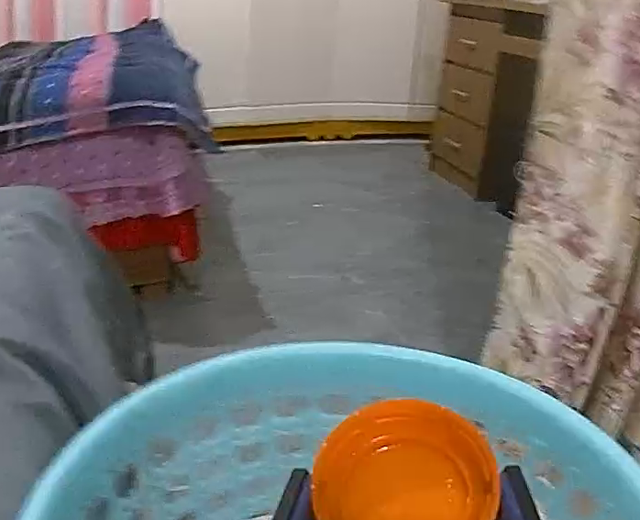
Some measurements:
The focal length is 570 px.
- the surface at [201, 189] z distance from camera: 1.17 metres.
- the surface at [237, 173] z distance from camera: 2.19 metres.
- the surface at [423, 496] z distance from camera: 0.12 metres.
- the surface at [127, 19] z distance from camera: 2.73 metres.
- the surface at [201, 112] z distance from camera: 1.20 metres.
